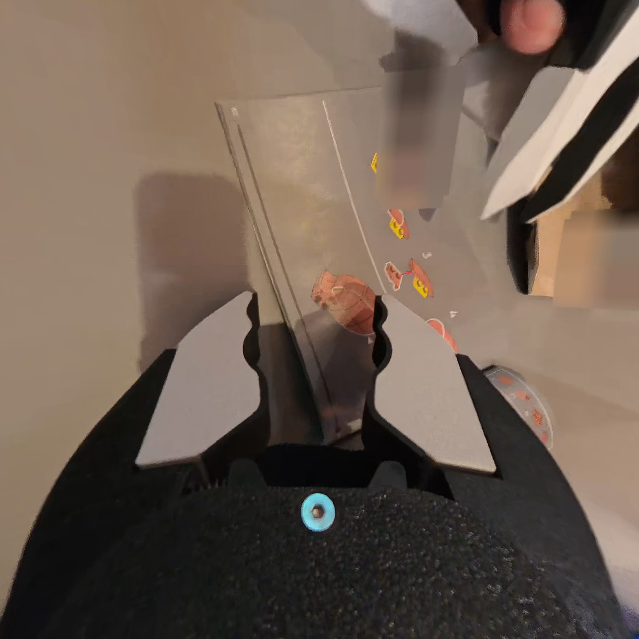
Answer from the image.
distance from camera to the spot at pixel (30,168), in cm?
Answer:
11.7 centimetres
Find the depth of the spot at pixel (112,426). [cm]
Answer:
6.8 centimetres
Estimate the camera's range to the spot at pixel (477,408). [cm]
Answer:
7.5 centimetres
